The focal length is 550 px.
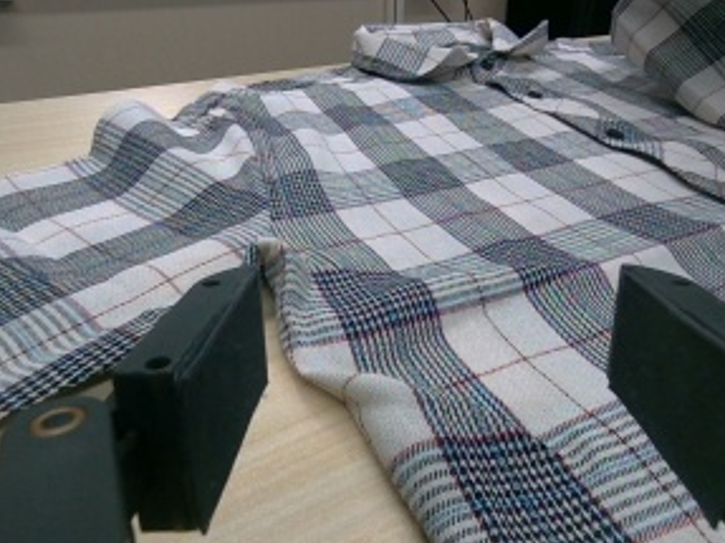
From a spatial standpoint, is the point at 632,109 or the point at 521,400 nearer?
the point at 521,400

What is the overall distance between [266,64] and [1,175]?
1.40 metres

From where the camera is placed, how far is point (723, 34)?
13.52 inches

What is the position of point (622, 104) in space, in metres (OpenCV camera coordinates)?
(0.187, -0.120, 0.380)

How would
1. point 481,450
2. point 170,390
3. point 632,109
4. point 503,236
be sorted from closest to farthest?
1. point 170,390
2. point 481,450
3. point 503,236
4. point 632,109

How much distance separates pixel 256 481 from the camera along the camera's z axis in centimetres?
14.8

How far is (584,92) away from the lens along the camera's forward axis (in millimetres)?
410

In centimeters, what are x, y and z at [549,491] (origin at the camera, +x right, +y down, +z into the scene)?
(4.8, 5.6, 13.8)

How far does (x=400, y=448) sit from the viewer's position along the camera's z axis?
0.14 metres

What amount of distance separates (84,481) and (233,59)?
165.1 cm

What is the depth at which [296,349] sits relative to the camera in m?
0.18

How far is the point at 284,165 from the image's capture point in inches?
11.42

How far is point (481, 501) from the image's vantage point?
13.1cm

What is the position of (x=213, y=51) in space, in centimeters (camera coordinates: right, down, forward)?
(-40.9, -60.7, 152.0)

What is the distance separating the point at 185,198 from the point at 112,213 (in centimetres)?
3.5

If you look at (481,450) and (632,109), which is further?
(632,109)

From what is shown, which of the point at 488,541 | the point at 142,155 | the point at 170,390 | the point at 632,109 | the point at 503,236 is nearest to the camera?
the point at 170,390

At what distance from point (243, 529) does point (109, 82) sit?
156.9 centimetres

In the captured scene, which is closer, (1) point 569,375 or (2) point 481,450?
(2) point 481,450

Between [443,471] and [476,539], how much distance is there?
1.8 cm

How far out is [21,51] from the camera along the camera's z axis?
4.430 ft

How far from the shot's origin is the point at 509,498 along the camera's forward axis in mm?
134

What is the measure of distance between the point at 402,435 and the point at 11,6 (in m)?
1.56
